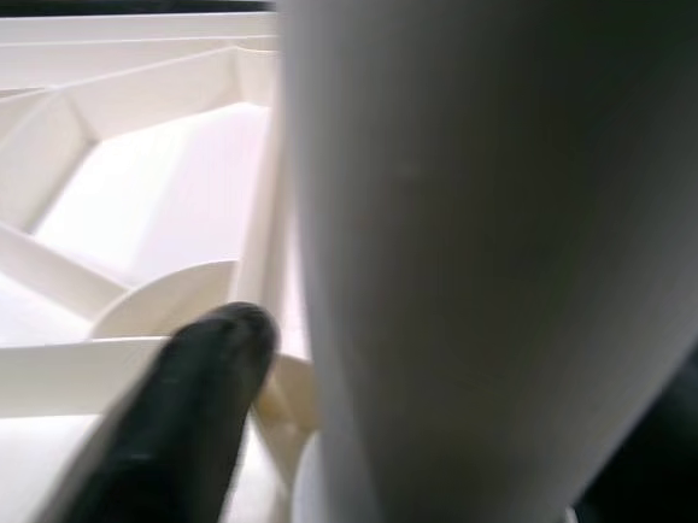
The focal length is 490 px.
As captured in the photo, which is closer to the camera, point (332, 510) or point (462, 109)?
point (462, 109)

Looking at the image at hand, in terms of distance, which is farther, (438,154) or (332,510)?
(332,510)

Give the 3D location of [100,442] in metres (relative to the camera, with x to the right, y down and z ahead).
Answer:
(-0.030, 0.022, 0.059)

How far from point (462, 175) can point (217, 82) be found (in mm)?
263

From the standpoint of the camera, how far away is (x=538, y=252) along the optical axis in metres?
0.042

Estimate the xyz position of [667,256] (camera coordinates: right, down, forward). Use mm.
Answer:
(30, -1, 46)

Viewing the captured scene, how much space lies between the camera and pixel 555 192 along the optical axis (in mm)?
40

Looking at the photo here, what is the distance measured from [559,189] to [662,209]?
11 mm

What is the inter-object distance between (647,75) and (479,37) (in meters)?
0.013

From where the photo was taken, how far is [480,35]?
0.036 meters

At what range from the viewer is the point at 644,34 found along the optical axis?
3.5cm

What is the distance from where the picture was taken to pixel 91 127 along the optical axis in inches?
9.93

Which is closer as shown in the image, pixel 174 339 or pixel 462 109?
pixel 462 109

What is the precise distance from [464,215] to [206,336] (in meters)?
0.047

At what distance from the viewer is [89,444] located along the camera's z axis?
2.50 inches

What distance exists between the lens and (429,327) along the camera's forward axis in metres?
0.046

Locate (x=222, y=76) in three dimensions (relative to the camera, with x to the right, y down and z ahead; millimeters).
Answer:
(-70, -103, 273)

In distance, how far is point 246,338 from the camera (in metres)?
0.077

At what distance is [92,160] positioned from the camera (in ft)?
0.783

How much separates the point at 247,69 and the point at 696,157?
264mm
